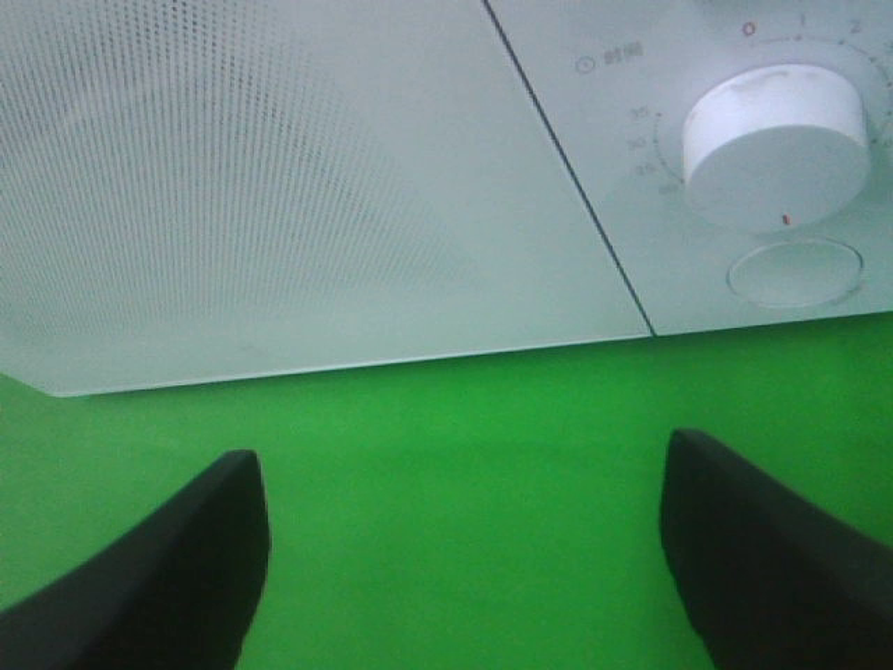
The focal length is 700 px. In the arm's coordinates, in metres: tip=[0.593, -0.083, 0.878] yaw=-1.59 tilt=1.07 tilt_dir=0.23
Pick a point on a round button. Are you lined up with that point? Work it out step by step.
Round button: at (796, 274)
Going straight down, the gripper lands at: (613, 650)
Offset right in the image ≈ 0.077 m
Offset up in the image ≈ 0.083 m
Image right, in the arm's axes = (cos(yaw), sin(yaw)) = (cos(-1.59), sin(-1.59)) = (-0.019, -1.000)
Image up, in the arm's axes = (-sin(yaw), cos(yaw)) = (1.000, -0.019)
Move = offset right × image right + offset up × image up = 0.077 × (-0.019, -1.000) + 0.083 × (1.000, -0.019) = (0.082, -0.079) m
Target = tip + move = (0.593, -0.083) + (0.082, -0.079) = (0.675, -0.162) m
Length of the move = √(0.082² + (-0.079)²) = 0.114 m
Lined up (within 0.02 m)? 0.114 ≥ 0.02, so no
